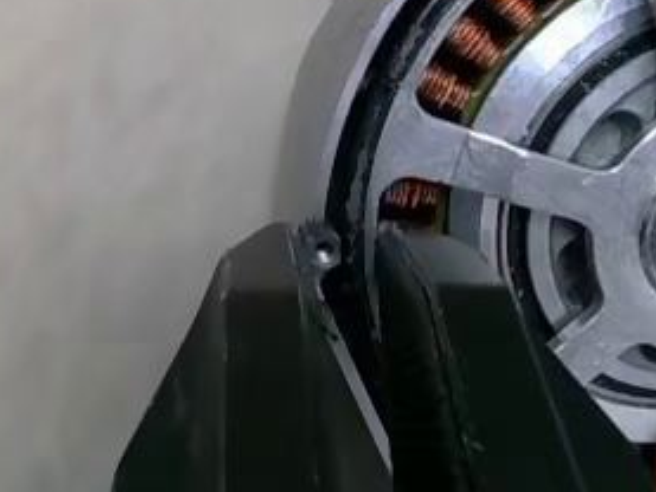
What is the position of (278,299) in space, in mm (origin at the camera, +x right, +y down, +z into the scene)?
(-4, 4, 77)

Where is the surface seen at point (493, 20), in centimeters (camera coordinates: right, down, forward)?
(1.8, -2.5, 10.4)

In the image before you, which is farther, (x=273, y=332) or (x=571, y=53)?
(x=571, y=53)

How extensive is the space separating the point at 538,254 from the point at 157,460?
56 mm

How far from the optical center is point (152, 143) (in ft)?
0.409

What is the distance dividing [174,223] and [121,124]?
1.5 centimetres

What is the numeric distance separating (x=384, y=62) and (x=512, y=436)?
0.050 metres

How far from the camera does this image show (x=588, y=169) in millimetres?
104

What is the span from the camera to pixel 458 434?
2.63 inches

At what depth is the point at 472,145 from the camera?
0.104 meters

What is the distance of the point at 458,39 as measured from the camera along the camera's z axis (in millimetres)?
103

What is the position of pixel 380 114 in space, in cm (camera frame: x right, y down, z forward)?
(0.6, -1.5, 10.4)

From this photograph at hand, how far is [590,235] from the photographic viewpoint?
106mm

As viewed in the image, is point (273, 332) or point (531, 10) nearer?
point (273, 332)

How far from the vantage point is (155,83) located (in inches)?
4.92

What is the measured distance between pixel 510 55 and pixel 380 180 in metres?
0.020

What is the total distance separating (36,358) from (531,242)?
64mm

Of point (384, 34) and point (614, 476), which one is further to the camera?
point (384, 34)

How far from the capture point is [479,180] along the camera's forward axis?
0.105 metres

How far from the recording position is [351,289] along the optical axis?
106 mm

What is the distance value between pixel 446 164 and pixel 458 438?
4.5cm
